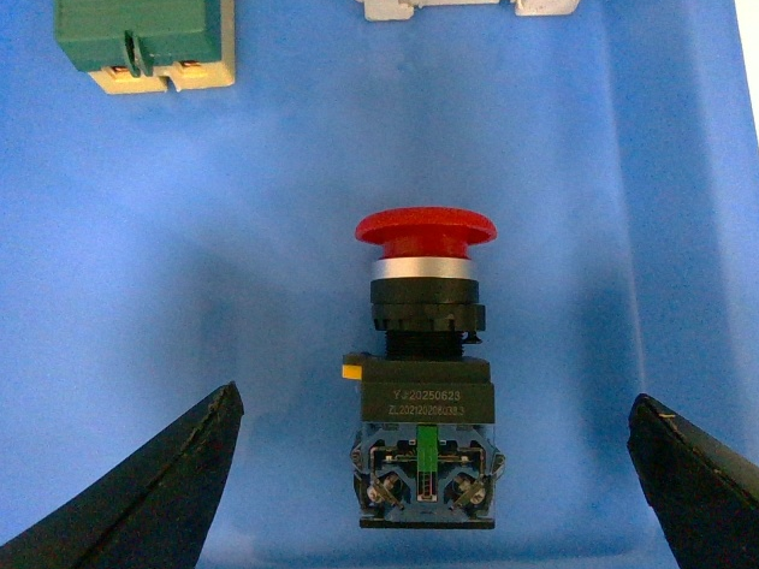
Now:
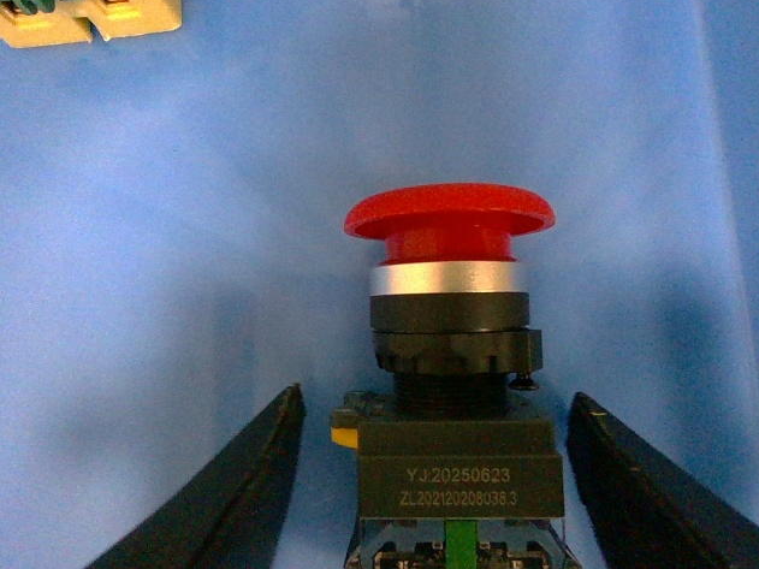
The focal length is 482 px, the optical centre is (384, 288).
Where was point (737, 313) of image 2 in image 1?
[630, 304]
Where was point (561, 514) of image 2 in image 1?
[491, 419]
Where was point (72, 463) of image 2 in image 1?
[144, 403]
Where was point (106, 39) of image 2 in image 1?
[178, 90]
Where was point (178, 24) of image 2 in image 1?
[232, 82]
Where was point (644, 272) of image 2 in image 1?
[565, 273]
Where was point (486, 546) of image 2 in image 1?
[444, 443]
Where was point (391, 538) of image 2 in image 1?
[382, 437]
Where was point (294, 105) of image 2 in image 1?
[315, 143]
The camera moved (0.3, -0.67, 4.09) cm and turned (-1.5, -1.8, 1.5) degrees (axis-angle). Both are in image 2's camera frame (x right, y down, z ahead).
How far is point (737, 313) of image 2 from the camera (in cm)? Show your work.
Match in image 1: (630, 304)
Lens distortion: small
With the camera's turn undone = (630, 304) rotated by (1.5, 1.8, -1.5) degrees = (649, 285)
Shift in x = 649 − 737 = -88 px
Pixels from centre = 649 − 384 = 265 px
Depth = (focal length × move right − pixels from centre × move ahead) / shift = (482 × 0.3 − 265 × 4.09) / (-88) = (144.6 − 1083.85) / (-88) = -939.25 / (-88) = 10.7 cm
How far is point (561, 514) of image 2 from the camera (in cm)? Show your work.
Match in image 1: (491, 419)
Lens distortion: small
With the camera's turn undone = (491, 419) rotated by (1.5, 1.8, -1.5) degrees = (509, 403)
Shift in y = 403 − 514 = -111 px
Pixels from centre = 403 − 288 = 115 px
Depth = (focal length × move down − pixels from centre × move ahead) / shift = (482 × (-0.67) − 115 × 4.09) / (-111) = (-322.94 − 470.35) / (-111) = -793.29 / (-111) = 7.1 cm
